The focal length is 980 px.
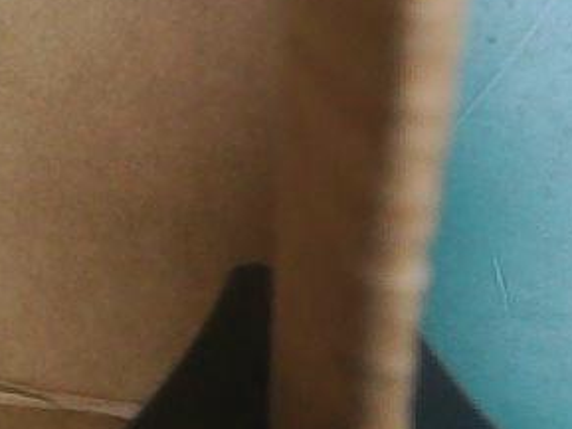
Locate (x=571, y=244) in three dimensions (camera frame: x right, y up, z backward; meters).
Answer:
(0.066, -0.007, -0.230)

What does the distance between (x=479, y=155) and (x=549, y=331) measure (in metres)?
0.044

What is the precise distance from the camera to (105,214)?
6.50 inches

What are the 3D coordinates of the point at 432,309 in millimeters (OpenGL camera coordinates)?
(35, -22, -236)

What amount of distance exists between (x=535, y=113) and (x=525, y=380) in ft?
0.206

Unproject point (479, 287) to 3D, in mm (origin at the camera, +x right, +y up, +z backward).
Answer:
(46, -17, -234)

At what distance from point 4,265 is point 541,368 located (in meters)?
0.129

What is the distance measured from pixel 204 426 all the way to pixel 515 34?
0.161 metres

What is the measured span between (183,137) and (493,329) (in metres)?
0.107

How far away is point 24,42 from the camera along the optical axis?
15.5 centimetres

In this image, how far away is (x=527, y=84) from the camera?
0.225 meters

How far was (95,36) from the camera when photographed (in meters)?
0.155

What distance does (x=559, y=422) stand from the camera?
237 millimetres

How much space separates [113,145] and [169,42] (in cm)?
2.0

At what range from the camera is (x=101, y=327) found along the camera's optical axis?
0.173 meters

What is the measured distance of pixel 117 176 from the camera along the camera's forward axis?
163 mm

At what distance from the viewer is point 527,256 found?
232mm

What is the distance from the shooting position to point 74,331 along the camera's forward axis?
17.3 centimetres
